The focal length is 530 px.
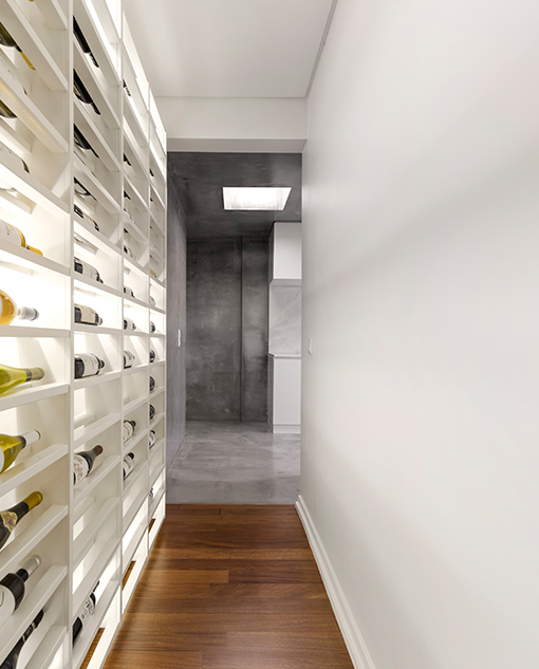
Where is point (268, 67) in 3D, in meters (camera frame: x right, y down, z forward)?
(-0.01, -1.59, 3.12)

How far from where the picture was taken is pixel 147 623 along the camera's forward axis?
83.3 inches

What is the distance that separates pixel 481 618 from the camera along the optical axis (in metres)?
0.94

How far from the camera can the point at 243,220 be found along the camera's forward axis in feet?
21.8

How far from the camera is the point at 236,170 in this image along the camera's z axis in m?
4.63

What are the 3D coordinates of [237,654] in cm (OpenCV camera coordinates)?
(-12, 114, 192)

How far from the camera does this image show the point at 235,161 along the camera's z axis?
4.37m

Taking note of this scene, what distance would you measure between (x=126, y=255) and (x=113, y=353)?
490mm

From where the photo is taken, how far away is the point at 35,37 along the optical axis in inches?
43.5

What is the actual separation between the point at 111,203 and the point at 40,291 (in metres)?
0.64

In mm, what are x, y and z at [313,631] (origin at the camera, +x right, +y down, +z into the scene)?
(168, 1150, 2088)

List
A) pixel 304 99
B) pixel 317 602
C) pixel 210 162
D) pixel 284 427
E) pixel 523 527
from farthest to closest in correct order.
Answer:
pixel 284 427 > pixel 210 162 > pixel 304 99 > pixel 317 602 > pixel 523 527

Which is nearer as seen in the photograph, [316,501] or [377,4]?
[377,4]

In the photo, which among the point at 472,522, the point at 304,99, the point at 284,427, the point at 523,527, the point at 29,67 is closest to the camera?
the point at 523,527

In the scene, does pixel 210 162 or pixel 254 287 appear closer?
pixel 210 162

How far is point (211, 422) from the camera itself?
297 inches

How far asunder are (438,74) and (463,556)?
3.27 ft

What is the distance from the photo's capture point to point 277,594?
2.38 metres

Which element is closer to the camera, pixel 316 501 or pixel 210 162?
pixel 316 501

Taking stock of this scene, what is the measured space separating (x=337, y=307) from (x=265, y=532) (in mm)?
1550

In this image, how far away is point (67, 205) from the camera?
4.33 feet

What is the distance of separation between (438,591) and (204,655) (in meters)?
1.13

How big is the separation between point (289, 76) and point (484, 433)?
2896 millimetres
